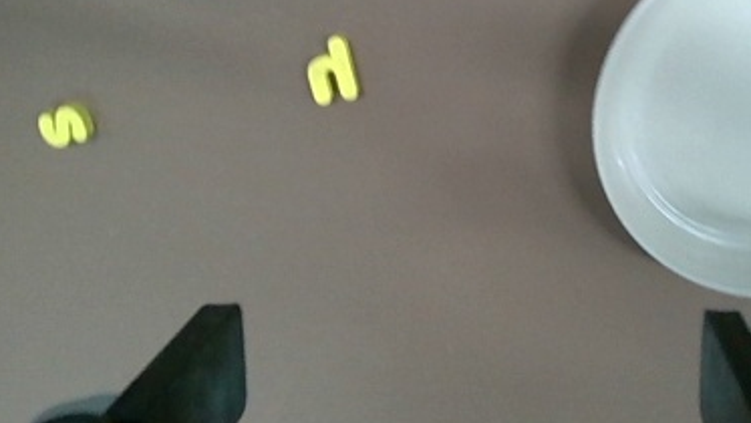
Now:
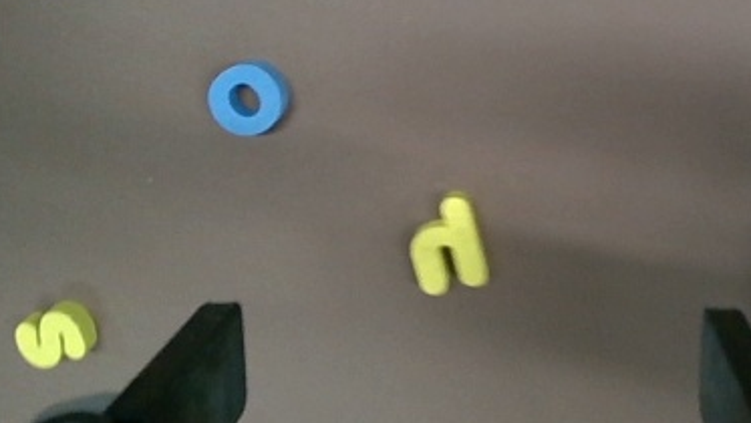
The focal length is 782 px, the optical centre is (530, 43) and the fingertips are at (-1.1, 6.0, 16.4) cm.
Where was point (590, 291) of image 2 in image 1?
[428, 105]
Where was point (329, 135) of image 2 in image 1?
out of view
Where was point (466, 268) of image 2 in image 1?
[344, 86]
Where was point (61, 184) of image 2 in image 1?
[70, 21]
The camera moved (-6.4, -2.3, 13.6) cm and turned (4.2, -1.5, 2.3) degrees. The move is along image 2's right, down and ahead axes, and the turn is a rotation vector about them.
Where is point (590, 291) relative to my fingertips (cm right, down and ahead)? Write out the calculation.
Match in image 1: (428, 105)
Lens distortion: small
Corrected for the turn = (428, 105) rotated by (-4.2, 1.5, -2.3) degrees = (452, 167)
Shift in x = 452 − 590 = -138 px
Pixels from centre = 452 − 530 = -78 px
Depth = (focal length × move right − pixels from centre × move ahead) ÷ shift = (782 × (-6.4) − (-78) × 13.6) ÷ (-138) = (-5004.8 − (-1060.8)) ÷ (-138) = -3944 ÷ (-138) = 28.6 cm
Right of the camera = (x − centre x) × depth ÷ focal length = (590 − 530) × 28.6 ÷ 782 = 2.2 cm
Down from the camera = (y − centre y) × depth ÷ focal length = (291 − 43) × 28.6 ÷ 782 = 9.1 cm
Offset = (right, down, depth) − fingertips = (2.2, 9.1, 28.6) − (-1.1, 6.0, 16.4) = (3.3, 3.1, 12.2) cm
Between the fingers? no
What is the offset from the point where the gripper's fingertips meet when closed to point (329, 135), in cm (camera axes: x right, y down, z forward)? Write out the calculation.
Match in image 1: out of view, so can't triangulate
Estimated depth ≈ 27.3 cm
Right of the camera = (x − centre x) × depth ÷ focal length = (329 − 530) × 27.3 ÷ 782 = -7.0 cm
Down from the camera = (y − centre y) × depth ÷ focal length = (135 − 43) × 27.3 ÷ 782 = 3.2 cm
Offset = (right, down, depth) − fingertips = (-7.0, 3.2, 27.3) − (-1.1, 6.0, 16.4) = (-5.9, -2.8, 10.9) cm
Between the fingers? no
